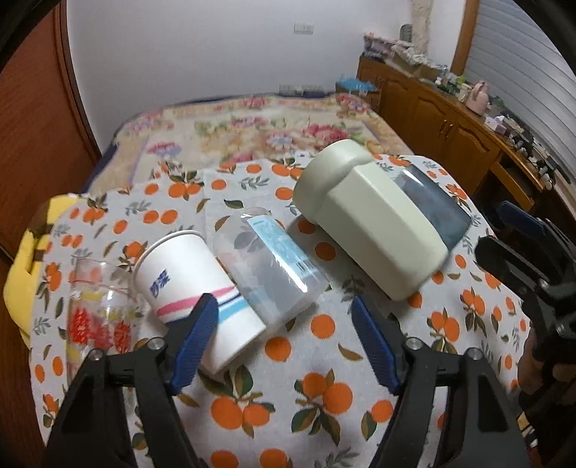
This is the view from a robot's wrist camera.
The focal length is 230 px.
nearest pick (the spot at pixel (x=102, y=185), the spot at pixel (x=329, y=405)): The spot at pixel (x=329, y=405).
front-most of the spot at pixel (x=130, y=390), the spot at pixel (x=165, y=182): The spot at pixel (x=130, y=390).
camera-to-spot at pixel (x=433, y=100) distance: 1095 mm.
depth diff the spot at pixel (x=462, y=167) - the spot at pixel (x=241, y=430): 931 mm.
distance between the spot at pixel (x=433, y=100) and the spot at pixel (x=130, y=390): 1782 mm.
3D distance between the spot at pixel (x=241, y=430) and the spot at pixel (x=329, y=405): 70 mm.
